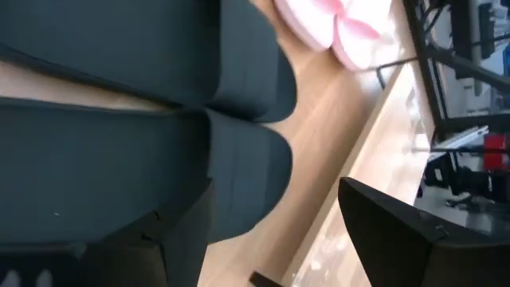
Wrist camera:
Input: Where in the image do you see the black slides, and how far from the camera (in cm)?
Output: x=119, y=159, 16.3 cm
